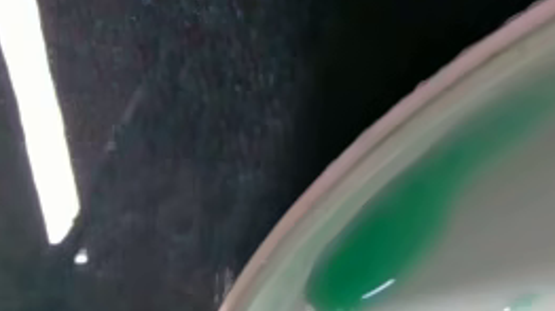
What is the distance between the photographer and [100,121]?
0.096 m

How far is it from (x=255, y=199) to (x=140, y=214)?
0.058 feet

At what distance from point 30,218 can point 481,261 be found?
0.218 ft

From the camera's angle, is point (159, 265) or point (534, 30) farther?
point (159, 265)

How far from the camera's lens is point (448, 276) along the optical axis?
96 mm

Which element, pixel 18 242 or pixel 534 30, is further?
pixel 18 242

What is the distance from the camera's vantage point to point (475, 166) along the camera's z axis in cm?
8.9

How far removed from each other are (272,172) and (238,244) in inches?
0.53

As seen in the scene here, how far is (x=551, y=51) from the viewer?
3.29 inches

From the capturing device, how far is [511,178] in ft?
0.295

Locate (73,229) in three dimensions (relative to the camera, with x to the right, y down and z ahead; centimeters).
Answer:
(-3.2, 1.2, 10.5)

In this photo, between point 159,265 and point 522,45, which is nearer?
point 522,45

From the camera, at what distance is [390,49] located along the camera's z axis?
88mm

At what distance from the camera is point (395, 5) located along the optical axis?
8.6 cm

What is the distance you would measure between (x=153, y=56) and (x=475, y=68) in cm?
4.0

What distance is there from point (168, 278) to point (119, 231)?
1.1 centimetres

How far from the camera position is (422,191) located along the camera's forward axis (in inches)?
3.57

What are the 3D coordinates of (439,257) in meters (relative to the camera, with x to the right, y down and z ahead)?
(0.021, 0.014, 0.095)

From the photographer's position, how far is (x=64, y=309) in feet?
0.368

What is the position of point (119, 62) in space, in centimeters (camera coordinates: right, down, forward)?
(-2.1, -1.3, 9.1)

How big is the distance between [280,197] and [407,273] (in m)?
0.020
